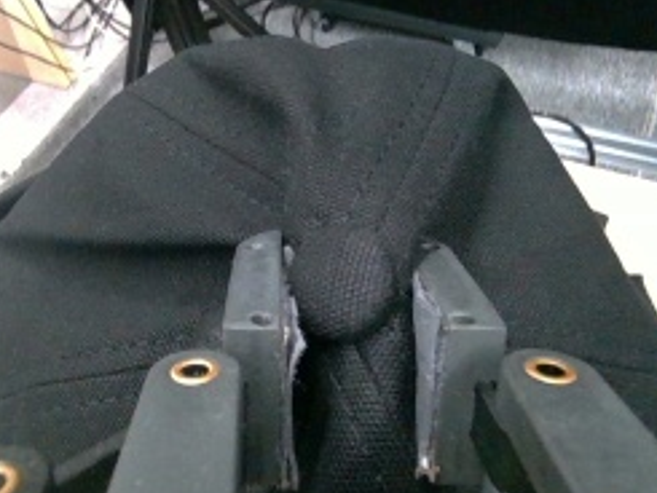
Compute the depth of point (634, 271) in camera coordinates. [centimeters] 42.9 centimeters
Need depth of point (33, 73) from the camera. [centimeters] 159.6 centimeters
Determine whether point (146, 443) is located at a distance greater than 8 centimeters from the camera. No
